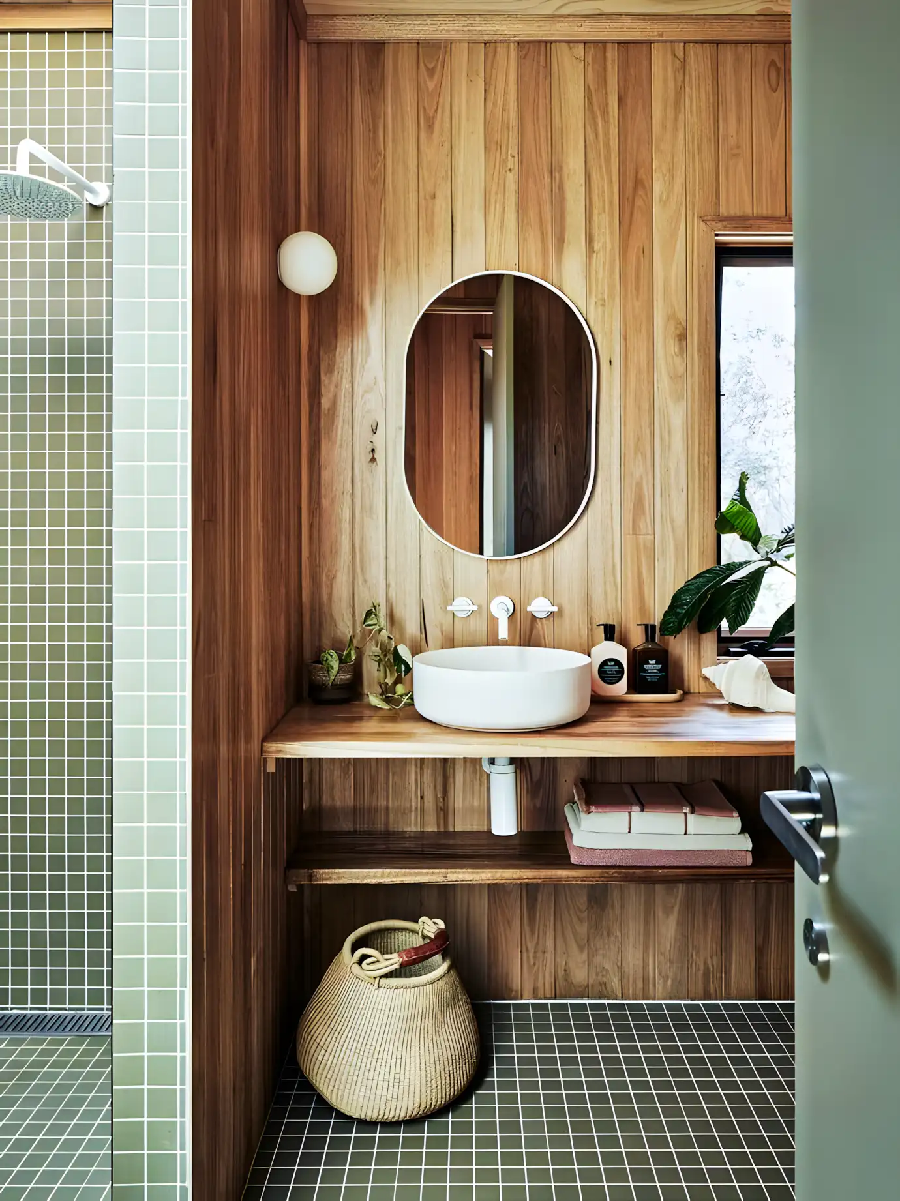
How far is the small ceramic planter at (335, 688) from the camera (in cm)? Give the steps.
Endpoints: (308, 683), (356, 683)
True size ≈ 12.3 cm
Size in pixels = 356 - 308 = 48 px
Focal length ≈ 880 px
Distance from the camera = focal length · true size / size in pixels = 880 · 12.3 / 48 = 225.5 cm
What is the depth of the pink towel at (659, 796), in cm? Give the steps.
Endpoints: (632, 785), (687, 812)
True size ≈ 15.0 cm
Size in pixels = √((687 - 632)² + (812 - 785)²) = 61 px
Distance from the camera = focal length · true size / size in pixels = 880 · 15.0 / 61 = 216.4 cm
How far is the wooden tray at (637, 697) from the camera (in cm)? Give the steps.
Endpoints: (592, 700), (683, 695)
True size ≈ 23.5 cm
Size in pixels = √((683 - 592)² + (700 - 695)²) = 91 px
Distance from the camera = focal length · true size / size in pixels = 880 · 23.5 / 91 = 227.3 cm
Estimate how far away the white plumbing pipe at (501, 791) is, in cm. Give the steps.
Endpoints: (498, 757), (501, 836)
True size ≈ 19.5 cm
Size in pixels = √((501 - 498)² + (836 - 757)²) = 79 px
Distance from the camera = focal length · true size / size in pixels = 880 · 19.5 / 79 = 217.2 cm
